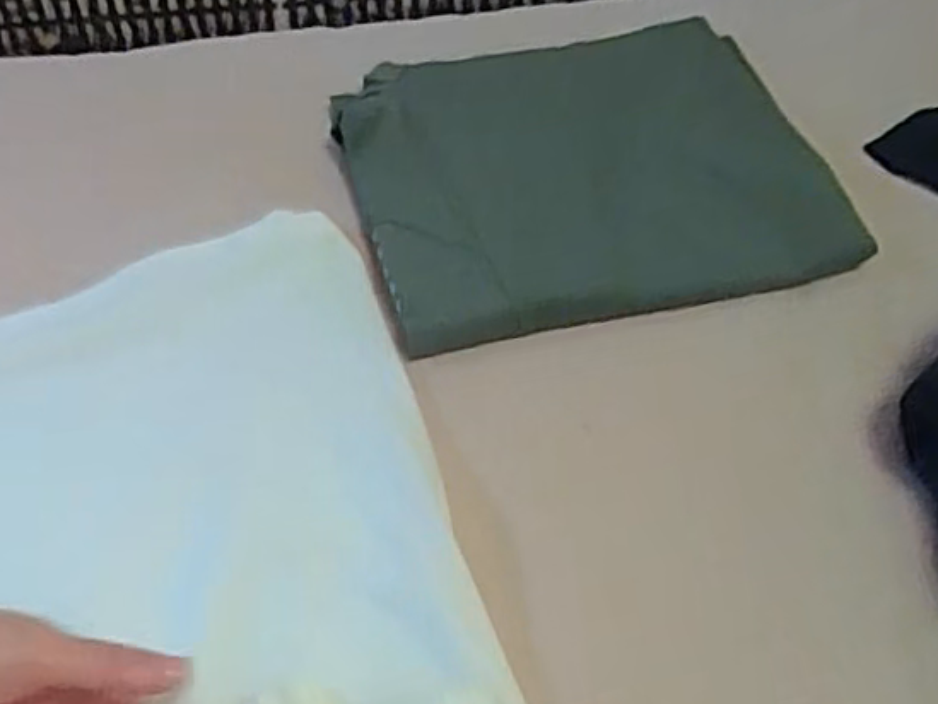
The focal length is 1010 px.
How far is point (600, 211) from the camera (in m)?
0.562
